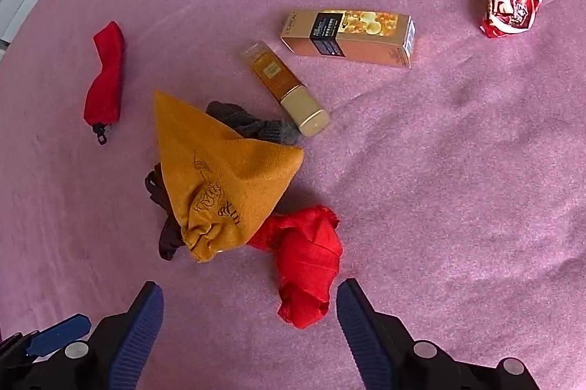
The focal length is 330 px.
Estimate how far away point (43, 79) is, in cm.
75.6
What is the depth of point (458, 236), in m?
0.211
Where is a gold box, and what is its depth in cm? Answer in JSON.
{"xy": [352, 34], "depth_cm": 24.7}
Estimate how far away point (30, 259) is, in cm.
62.3
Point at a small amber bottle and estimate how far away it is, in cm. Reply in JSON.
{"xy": [310, 119], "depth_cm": 27.2}
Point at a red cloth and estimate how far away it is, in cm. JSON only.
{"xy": [302, 239], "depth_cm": 24.4}
